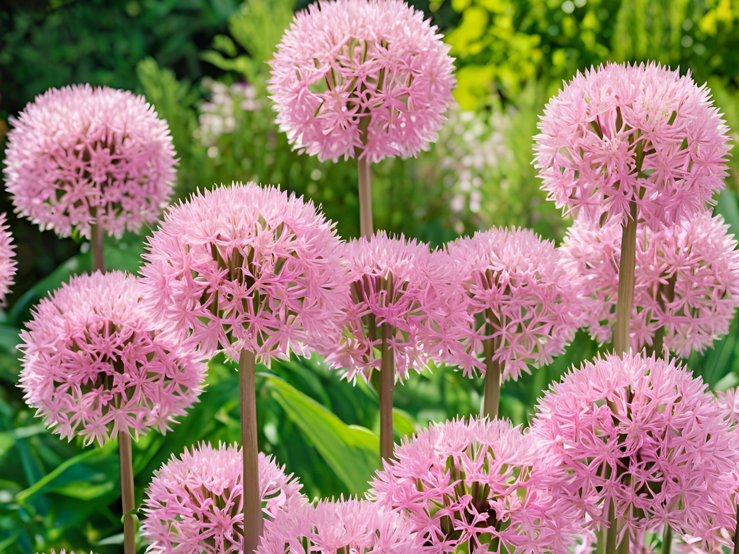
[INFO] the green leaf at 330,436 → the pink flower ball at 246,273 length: 323 mm
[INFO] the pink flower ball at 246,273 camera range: 573 mm
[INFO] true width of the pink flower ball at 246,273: 97 mm
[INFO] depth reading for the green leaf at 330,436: 873 mm
